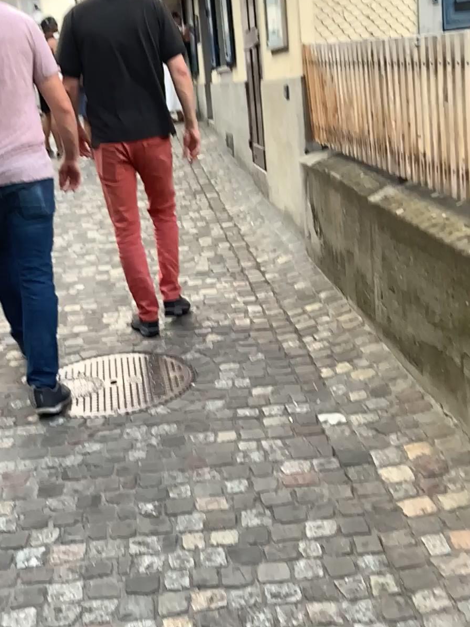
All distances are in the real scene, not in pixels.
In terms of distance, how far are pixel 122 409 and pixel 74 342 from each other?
0.92m

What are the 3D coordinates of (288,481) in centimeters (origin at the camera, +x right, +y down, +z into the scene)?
(18, 56, 283)

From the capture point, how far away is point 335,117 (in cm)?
458

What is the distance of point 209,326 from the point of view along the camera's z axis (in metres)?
4.31

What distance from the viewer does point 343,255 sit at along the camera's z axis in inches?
174

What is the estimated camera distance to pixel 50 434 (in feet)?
10.8

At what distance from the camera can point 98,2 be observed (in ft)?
12.9

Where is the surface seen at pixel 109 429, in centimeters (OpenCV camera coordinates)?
(-49, 46, 330)

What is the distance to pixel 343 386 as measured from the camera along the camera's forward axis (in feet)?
11.5

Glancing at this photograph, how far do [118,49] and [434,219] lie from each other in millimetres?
1721

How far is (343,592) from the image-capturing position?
226 cm

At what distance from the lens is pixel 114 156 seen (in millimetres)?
4055

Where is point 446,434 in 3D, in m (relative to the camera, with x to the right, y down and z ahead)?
(0.75, 0.43, 3.01)

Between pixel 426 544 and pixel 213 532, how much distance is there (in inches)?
24.9

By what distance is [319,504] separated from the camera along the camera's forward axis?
105 inches

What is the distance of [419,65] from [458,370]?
43.6 inches
